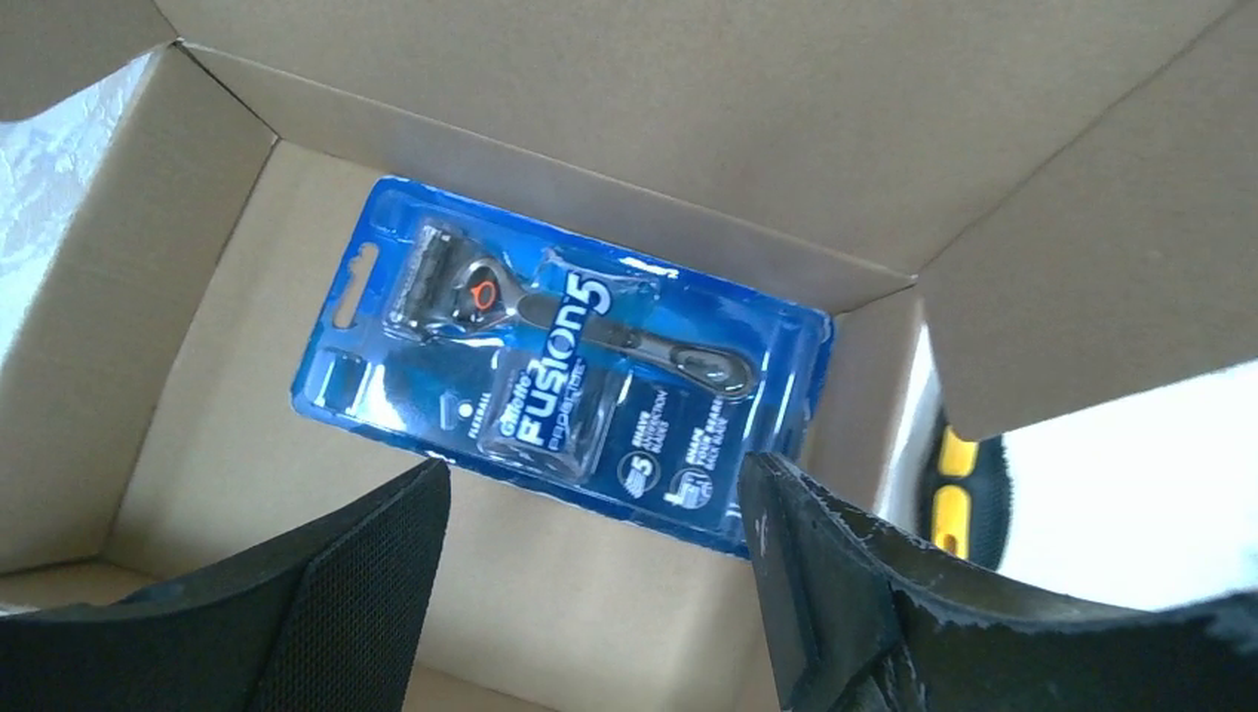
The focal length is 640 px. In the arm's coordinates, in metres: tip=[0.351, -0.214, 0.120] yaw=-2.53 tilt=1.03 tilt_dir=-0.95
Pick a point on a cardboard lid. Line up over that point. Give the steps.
Cardboard lid: pixel (67, 37)
Spot straight below the gripper: (617, 471)
Gap right in the picture ~ -0.150 m
Gap up in the picture ~ 0.115 m
Picture right, in the arm's axes = (cos(yaw), sin(yaw)) = (cos(-2.53), sin(-2.53)) = (-0.819, -0.574)
Picture up, in the arm's axes = (-sin(yaw), cos(yaw)) = (0.574, -0.819)
Move = gap right * picture right + gap up * picture up = -0.150 * (-0.819, -0.574) + 0.115 * (0.574, -0.819) = (0.189, -0.008) m
Target = tip + move = (0.351, -0.214) + (0.189, -0.008) = (0.540, -0.222) m
Length of the move = sqrt(0.189**2 + (-0.008)**2) = 0.189 m
Lined up already (within 0.02 m)? 0.189 >= 0.02, so no
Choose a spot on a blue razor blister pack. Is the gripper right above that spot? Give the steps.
Blue razor blister pack: pixel (525, 352)
Spot straight below the gripper: (617, 471)
Gap right in the picture ~ -0.034 m
Gap up in the picture ~ 0.042 m
Picture right, in the arm's axes = (cos(yaw), sin(yaw)) = (cos(-2.53), sin(-2.53)) = (-0.819, -0.574)
Picture up, in the arm's axes = (-sin(yaw), cos(yaw)) = (0.574, -0.819)
Move = gap right * picture right + gap up * picture up = -0.034 * (-0.819, -0.574) + 0.042 * (0.574, -0.819) = (0.052, -0.015) m
Target = tip + move = (0.351, -0.214) + (0.052, -0.015) = (0.403, -0.229) m
Length of the move = sqrt(0.052**2 + (-0.015)**2) = 0.054 m
Lined up (within 0.02 m)? 0.054 >= 0.02, so no
